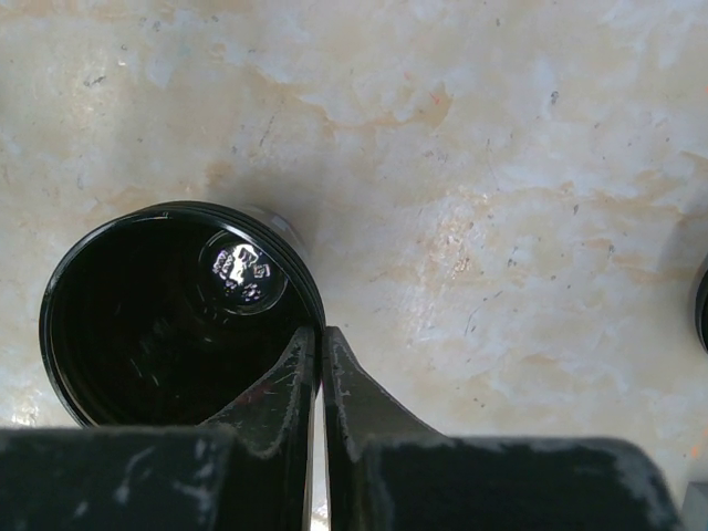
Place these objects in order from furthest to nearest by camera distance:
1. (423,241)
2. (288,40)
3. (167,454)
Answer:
(423,241) → (288,40) → (167,454)

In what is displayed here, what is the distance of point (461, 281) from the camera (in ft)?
0.844

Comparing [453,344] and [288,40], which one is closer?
[288,40]

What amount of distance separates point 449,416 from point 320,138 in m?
0.171

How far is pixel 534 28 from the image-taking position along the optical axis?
0.744 feet

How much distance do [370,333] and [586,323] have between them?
118mm

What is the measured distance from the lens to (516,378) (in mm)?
272

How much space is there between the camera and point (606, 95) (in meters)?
0.235

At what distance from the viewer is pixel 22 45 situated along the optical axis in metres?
0.224

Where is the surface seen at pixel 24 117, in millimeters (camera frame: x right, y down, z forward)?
(-166, -75, 233)

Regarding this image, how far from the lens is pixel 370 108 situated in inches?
9.23

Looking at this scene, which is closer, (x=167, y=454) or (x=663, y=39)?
(x=167, y=454)

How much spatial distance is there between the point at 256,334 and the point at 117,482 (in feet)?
0.633

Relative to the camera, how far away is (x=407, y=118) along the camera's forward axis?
23.6cm

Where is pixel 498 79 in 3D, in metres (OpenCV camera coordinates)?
(0.069, -0.089, 0.232)

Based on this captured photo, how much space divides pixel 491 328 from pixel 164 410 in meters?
0.172

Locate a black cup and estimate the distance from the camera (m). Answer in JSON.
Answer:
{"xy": [141, 333], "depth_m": 0.185}

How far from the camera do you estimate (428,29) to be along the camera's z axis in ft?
0.741
